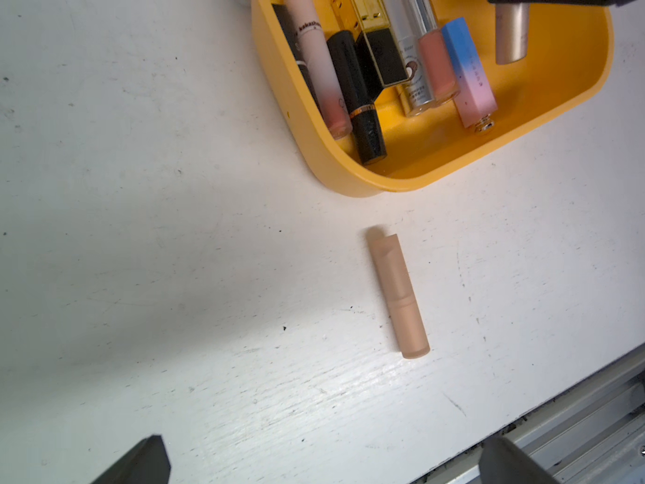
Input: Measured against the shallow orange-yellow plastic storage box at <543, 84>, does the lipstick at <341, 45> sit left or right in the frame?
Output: left
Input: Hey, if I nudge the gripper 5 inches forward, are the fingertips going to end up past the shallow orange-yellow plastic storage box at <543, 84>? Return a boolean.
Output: false
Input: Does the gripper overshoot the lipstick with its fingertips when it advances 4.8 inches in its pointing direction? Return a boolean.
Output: false
